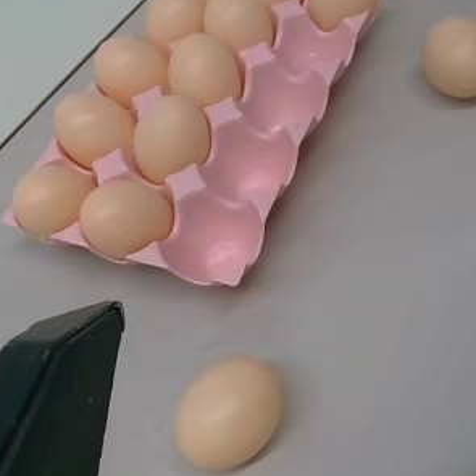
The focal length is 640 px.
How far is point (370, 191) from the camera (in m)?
0.32
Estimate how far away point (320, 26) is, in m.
0.36
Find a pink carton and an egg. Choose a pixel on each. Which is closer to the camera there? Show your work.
Pink carton: at (223, 197), depth ≈ 31.0 cm
Egg: at (229, 410), depth ≈ 24.2 cm
Depths: 24.2 < 31.0
Closer to the camera: egg
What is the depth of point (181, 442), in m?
0.25
